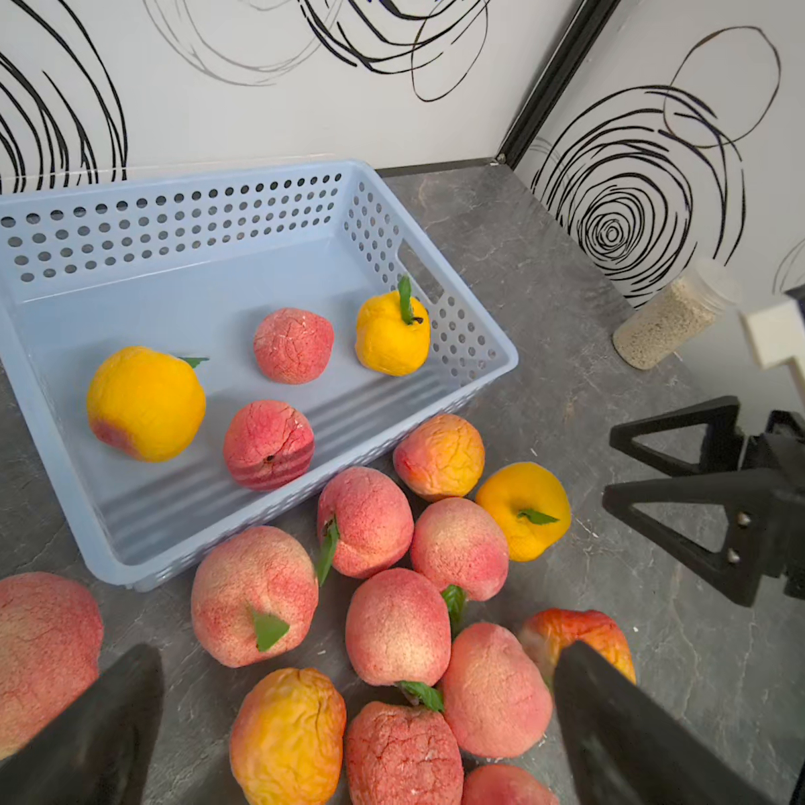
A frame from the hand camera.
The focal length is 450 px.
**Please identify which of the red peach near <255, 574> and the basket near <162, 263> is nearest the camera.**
The closer one is the red peach.

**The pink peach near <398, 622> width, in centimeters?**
About 6 cm across.

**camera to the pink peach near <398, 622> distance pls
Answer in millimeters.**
About 260 mm from the camera.

